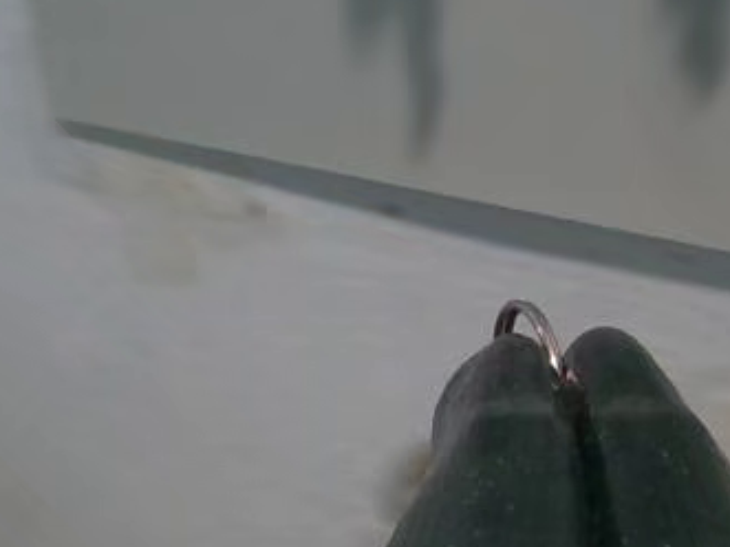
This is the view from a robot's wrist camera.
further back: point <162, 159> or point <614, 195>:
point <162, 159>
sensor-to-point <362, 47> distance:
23.3 centimetres
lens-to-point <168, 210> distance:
31.7 centimetres
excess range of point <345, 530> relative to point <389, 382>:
4.5 centimetres
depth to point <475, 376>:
8.8 centimetres
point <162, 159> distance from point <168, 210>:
1.8 centimetres
